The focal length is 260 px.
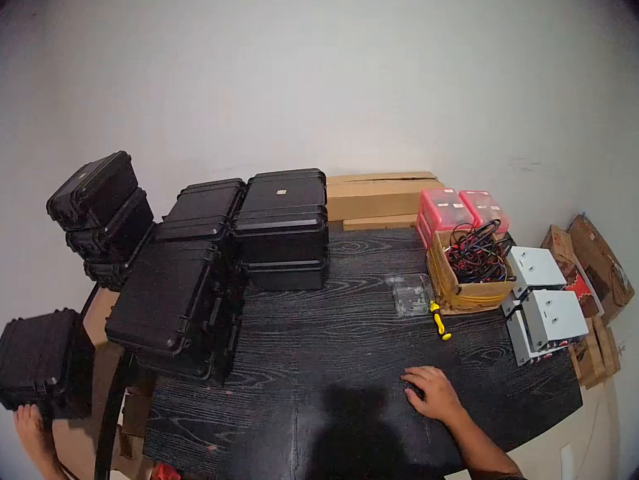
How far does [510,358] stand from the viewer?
1.563 feet

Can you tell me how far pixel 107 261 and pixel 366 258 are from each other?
2.530ft

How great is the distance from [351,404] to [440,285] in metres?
0.371

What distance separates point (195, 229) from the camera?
57.7 cm

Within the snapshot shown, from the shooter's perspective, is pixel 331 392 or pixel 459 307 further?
pixel 459 307

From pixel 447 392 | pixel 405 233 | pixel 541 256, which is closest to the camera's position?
pixel 447 392

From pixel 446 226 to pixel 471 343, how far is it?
336 millimetres

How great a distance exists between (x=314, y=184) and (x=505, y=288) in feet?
1.939

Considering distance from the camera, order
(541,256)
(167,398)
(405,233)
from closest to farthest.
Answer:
(167,398) < (541,256) < (405,233)

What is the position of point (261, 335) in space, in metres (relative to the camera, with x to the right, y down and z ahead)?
(-0.148, 0.244, 0.610)

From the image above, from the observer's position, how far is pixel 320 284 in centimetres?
69.6

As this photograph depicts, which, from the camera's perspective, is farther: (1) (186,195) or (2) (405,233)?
(2) (405,233)

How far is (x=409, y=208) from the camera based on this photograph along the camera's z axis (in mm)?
1068

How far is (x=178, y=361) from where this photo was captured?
18.78 inches

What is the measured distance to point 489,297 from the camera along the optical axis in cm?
56.1

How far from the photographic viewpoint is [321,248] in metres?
0.633

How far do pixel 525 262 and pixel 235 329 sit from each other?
2.626 feet

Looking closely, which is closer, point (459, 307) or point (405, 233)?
point (459, 307)

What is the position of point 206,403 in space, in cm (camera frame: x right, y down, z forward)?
(-26.2, 38.1, 46.6)

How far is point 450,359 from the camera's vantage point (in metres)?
0.523

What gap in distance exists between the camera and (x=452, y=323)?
595 mm

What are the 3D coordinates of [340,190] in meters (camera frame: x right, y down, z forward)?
(0.088, -0.209, 1.065)

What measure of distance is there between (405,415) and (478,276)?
1.277ft
